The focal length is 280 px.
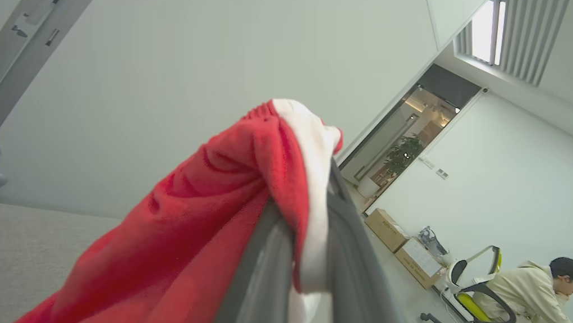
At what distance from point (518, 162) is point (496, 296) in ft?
5.727

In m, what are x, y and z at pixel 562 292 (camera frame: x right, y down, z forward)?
(1.929, 0.927, 1.771)

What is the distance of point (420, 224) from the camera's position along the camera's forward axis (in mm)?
3135

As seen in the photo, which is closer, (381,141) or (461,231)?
(461,231)

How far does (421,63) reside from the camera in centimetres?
94.4

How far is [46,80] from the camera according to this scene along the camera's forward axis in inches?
17.84

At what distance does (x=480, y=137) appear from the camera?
303.9cm

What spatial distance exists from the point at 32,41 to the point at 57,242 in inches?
12.71

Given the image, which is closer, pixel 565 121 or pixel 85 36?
pixel 85 36

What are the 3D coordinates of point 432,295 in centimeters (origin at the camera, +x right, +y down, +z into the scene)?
(145.8, 133.8, 270.0)

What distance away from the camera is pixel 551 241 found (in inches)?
99.06

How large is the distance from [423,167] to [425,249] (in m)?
0.950

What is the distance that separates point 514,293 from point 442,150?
1.806m

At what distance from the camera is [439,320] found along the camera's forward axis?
217.3 centimetres

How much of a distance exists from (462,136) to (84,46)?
3633mm

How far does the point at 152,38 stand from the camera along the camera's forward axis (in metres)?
0.496

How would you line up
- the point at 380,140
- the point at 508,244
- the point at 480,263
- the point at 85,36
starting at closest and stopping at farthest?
the point at 85,36 → the point at 480,263 → the point at 508,244 → the point at 380,140

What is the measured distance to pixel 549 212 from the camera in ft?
8.449

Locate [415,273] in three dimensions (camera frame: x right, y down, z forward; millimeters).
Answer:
(1375, 1198, 2892)

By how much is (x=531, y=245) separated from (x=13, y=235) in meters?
3.657

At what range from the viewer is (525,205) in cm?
268.4

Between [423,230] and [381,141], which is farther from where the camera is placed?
[381,141]

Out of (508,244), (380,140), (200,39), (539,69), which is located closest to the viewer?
(200,39)
